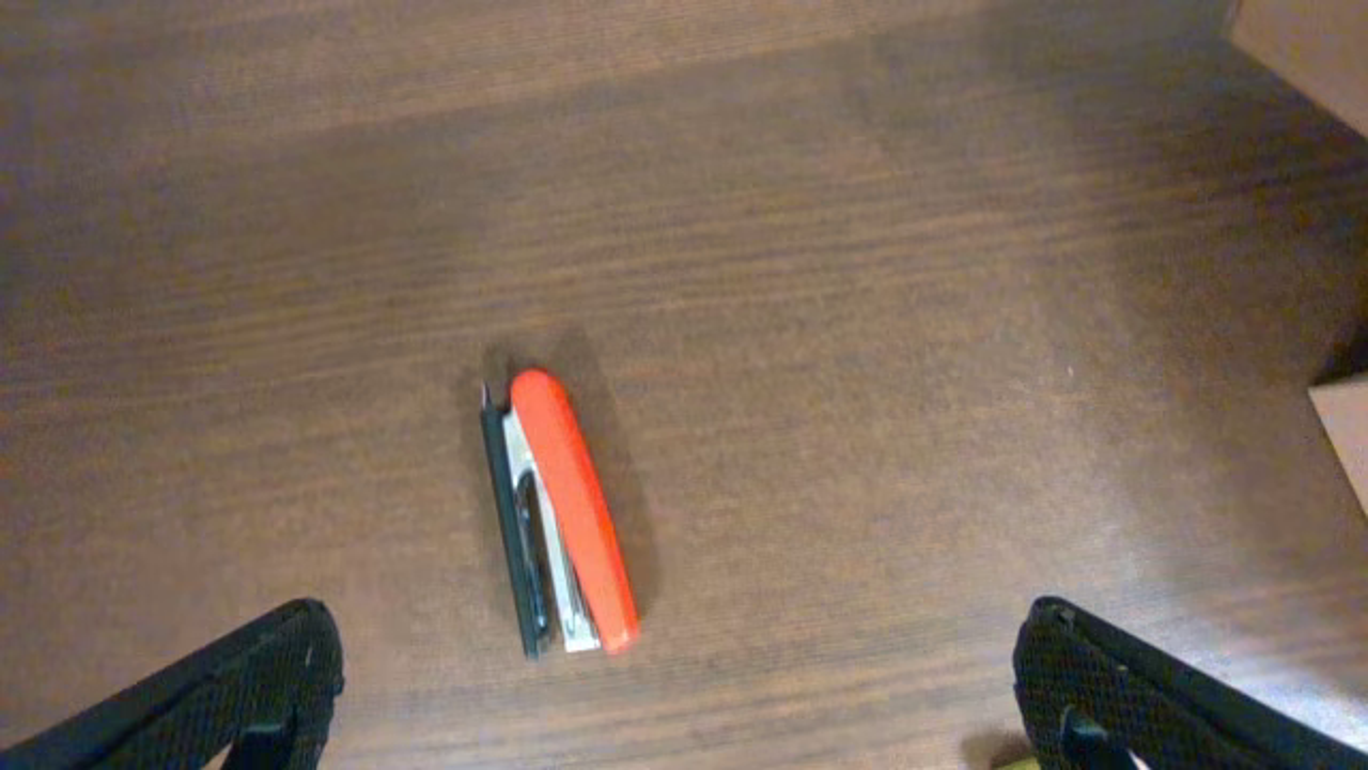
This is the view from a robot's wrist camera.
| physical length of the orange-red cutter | 10 cm |
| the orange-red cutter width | 4 cm |
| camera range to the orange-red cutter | 25 cm |
